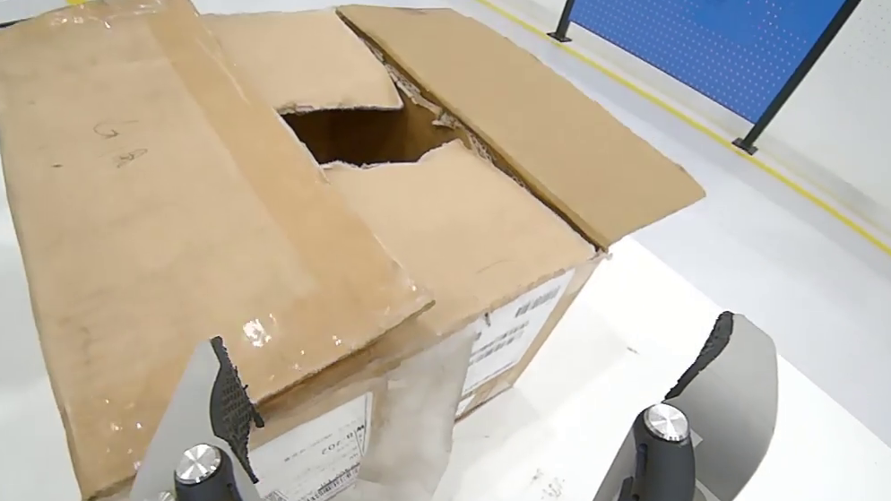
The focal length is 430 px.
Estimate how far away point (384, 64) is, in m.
0.32
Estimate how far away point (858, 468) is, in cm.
37.9
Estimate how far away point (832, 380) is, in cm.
140.9
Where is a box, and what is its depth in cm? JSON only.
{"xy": [380, 273], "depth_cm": 17.8}
